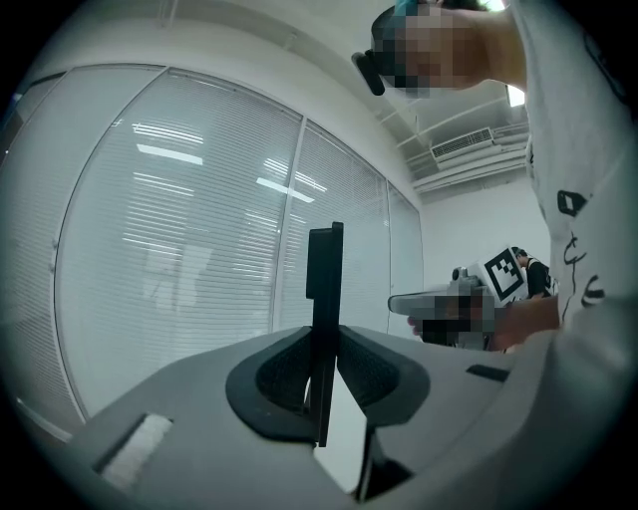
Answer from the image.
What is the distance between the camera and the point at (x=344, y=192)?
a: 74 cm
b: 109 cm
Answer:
b
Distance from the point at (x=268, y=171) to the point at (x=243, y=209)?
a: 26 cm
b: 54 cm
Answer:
a
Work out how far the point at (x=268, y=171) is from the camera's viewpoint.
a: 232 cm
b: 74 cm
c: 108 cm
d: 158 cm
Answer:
b
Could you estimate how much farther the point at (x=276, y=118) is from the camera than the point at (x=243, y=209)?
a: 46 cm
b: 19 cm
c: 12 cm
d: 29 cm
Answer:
c
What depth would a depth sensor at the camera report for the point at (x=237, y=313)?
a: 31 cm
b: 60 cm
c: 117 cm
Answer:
b
